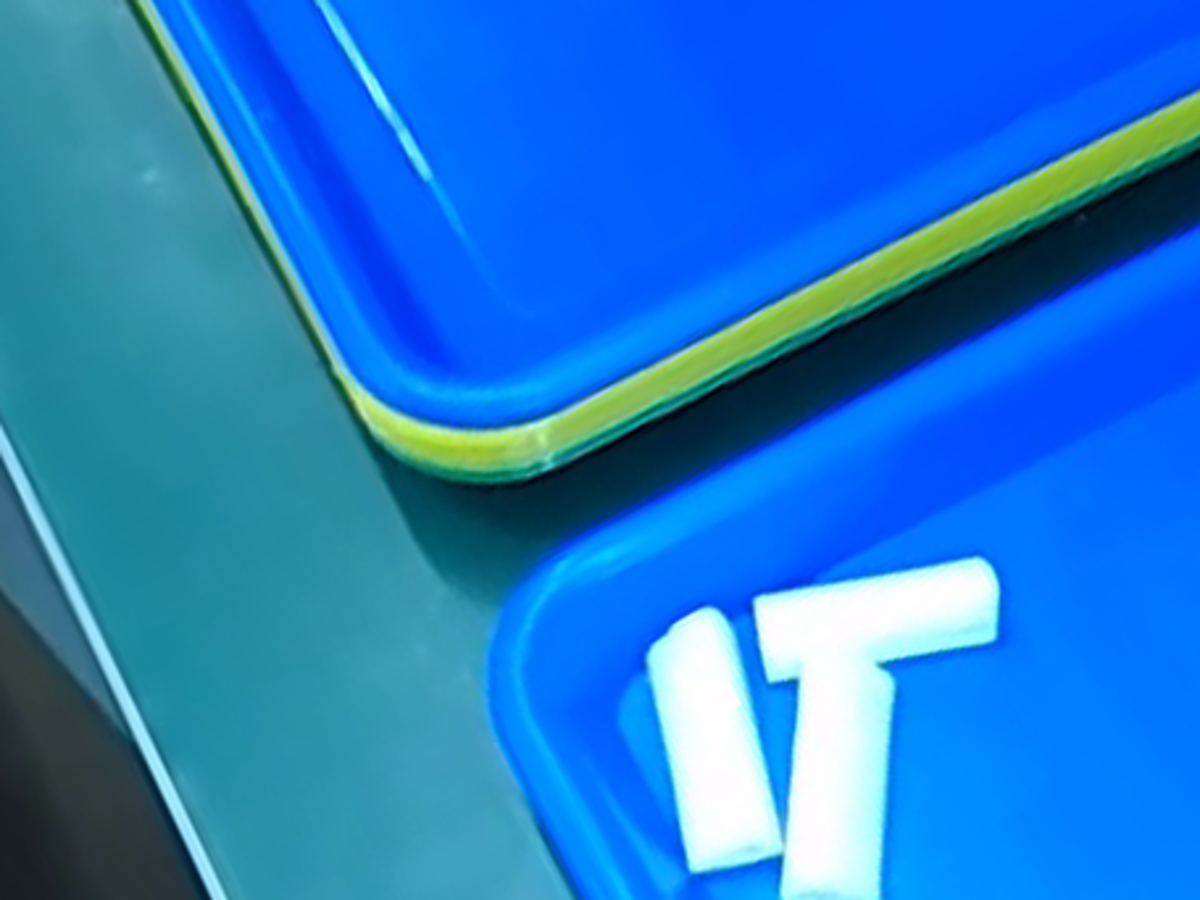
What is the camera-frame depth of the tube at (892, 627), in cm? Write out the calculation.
Edges: (758, 643), (1001, 598)
Actual span across the line of sight ≈ 4.7 cm
Span in pixels = √((1001 - 758)² + (643 - 598)²) = 247 px
Focal length ≈ 1950 px
Distance from the camera = focal length × actual span / span in pixels = 1950 × 4.7 / 247 = 37.1 cm
